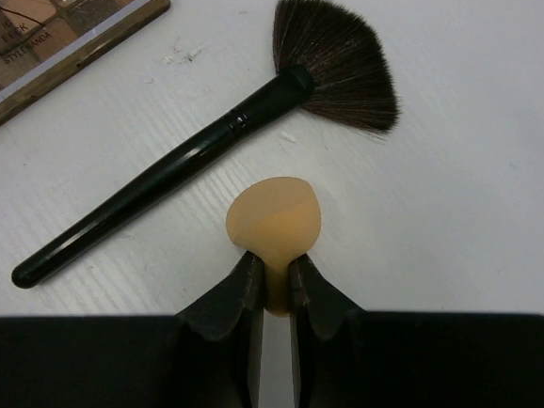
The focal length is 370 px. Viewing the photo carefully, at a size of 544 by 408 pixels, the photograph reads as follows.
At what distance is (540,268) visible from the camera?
0.577 ft

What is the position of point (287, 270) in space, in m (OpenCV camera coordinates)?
(0.005, 0.023, 0.131)

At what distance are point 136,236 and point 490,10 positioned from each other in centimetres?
20.9

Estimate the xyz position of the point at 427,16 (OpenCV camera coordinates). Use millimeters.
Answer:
(79, -95, 185)

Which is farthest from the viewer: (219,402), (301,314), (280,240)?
(280,240)

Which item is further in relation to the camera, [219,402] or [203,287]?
[203,287]

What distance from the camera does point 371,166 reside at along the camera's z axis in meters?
0.17

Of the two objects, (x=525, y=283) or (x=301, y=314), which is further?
(x=525, y=283)

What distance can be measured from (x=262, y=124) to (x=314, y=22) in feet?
0.19

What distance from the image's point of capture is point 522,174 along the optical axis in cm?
18.0

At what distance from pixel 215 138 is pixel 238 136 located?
10 millimetres

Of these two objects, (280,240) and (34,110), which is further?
(34,110)

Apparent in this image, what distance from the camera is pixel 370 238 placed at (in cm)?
17.0

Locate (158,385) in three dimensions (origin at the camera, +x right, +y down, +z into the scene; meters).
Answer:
(-0.011, 0.018, 0.036)

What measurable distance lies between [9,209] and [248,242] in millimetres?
106

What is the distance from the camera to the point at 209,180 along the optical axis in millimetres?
166

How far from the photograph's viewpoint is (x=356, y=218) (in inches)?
6.71

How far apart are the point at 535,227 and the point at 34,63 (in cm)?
24.3

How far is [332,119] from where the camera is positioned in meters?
0.17

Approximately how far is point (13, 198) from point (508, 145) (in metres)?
0.23

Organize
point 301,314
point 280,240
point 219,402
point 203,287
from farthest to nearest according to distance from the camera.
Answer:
1. point 203,287
2. point 280,240
3. point 301,314
4. point 219,402

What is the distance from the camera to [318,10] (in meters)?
0.18

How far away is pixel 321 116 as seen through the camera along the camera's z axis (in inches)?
6.86
